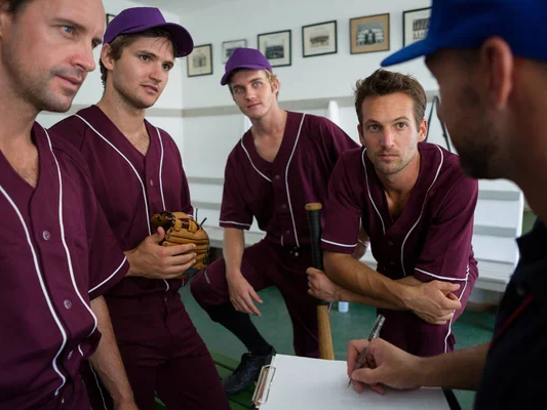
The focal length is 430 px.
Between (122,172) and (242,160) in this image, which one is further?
(242,160)

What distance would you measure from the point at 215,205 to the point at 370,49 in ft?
7.63

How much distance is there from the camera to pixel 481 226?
3562 millimetres

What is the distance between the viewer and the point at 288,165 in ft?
7.86

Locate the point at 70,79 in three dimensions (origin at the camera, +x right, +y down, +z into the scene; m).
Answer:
(-0.51, -0.32, 1.06)

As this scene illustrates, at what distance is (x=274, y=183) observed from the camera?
244 cm

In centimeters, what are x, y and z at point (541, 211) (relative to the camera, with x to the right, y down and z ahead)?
(39, 1, 64)

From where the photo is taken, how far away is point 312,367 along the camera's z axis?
1.14 m

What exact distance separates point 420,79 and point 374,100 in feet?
7.09

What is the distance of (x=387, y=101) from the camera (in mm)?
1725

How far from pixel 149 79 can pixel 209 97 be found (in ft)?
10.8

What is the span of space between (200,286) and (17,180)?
1721mm

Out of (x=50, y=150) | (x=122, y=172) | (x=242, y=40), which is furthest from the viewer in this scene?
(x=242, y=40)

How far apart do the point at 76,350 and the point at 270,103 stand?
5.63ft

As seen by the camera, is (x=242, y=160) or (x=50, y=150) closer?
(x=50, y=150)

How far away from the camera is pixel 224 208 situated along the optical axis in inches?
103

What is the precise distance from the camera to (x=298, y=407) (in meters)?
0.97

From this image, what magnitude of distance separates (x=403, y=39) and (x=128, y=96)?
2832 millimetres

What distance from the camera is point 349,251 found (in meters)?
1.84

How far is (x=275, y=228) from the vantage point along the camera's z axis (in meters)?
2.51

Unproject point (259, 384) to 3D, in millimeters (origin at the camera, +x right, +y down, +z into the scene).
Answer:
(-36, 442, 1046)

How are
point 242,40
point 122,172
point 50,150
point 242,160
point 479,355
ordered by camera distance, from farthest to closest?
point 242,40
point 242,160
point 122,172
point 50,150
point 479,355

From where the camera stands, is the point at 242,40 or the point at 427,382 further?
the point at 242,40
